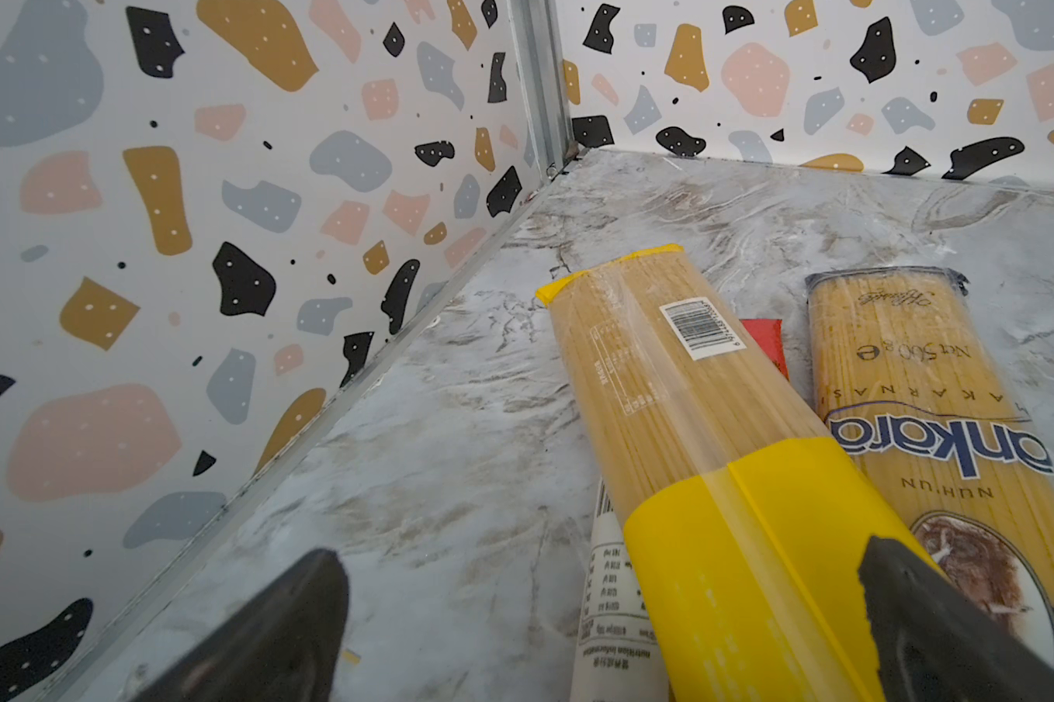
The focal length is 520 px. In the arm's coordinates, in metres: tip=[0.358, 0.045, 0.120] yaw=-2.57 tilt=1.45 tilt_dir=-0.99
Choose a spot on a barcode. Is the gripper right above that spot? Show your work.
Barcode: pixel (695, 319)
Where the gripper would land: below the image
Offset right in the image: about 0.039 m
Offset up in the image: about 0.136 m
Image right, in the arm's axes = (cos(yaw), sin(yaw)) = (cos(-2.57), sin(-2.57)) = (-0.841, -0.541)
Image up, in the arm's axes = (-sin(yaw), cos(yaw)) = (0.541, -0.841)
Move = offset right * image right + offset up * image up = 0.039 * (-0.841, -0.541) + 0.136 * (0.541, -0.841) = (0.041, -0.135) m
New position = tip + move = (0.358, 0.045) + (0.041, -0.135) = (0.399, -0.090) m
Length of the move = sqrt(0.041^2 + (-0.135)^2) = 0.141 m
Lined up (within 0.02 m)? 0.141 >= 0.02, so no
